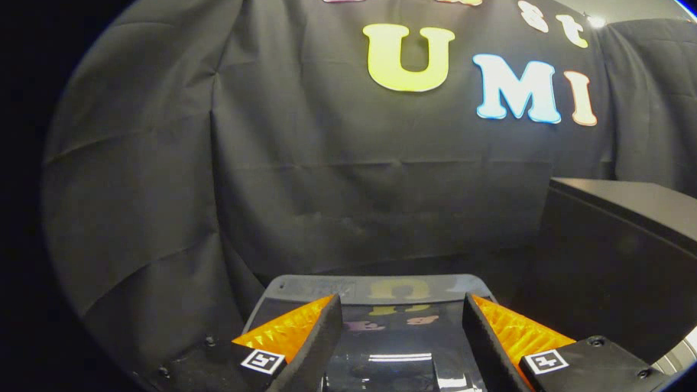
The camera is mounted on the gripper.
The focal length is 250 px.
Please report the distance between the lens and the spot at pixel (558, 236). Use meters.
0.241 meters

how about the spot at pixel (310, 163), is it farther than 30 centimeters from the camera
Yes

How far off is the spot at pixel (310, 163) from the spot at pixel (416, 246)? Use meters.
0.473 meters

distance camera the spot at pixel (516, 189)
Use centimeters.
74.8 centimeters

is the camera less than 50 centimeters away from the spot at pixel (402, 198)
No

